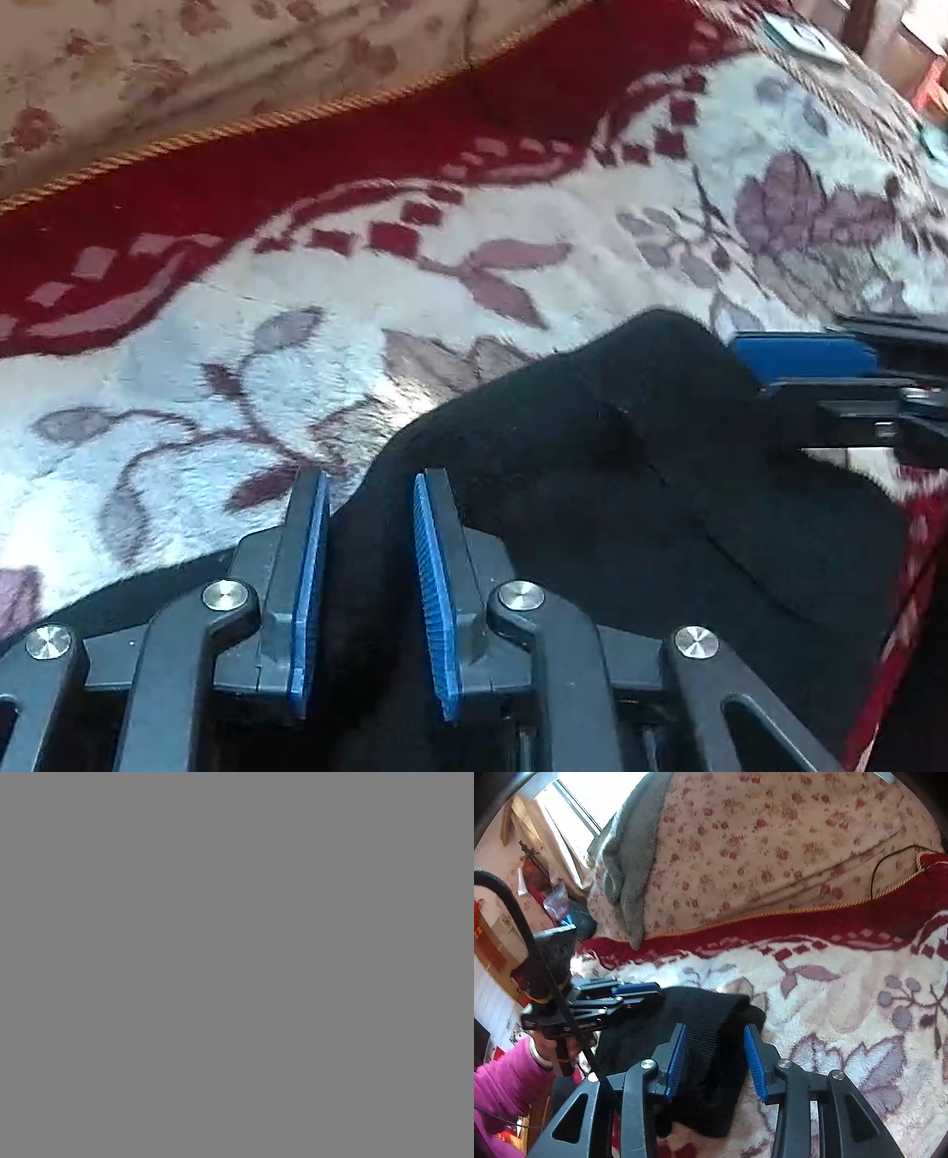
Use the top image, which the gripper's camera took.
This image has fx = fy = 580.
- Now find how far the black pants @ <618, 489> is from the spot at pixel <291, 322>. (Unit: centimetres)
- About 13.8 cm, straight-line.
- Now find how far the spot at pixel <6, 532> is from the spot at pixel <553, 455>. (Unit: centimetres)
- About 17.6 cm, straight-line.
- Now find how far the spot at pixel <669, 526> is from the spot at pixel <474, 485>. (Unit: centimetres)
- About 6.1 cm, straight-line.
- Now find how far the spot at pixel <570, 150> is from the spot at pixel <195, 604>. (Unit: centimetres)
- About 41.2 cm, straight-line.
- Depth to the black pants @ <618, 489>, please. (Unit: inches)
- The black pants @ <618, 489> sits about 6.4 in away.
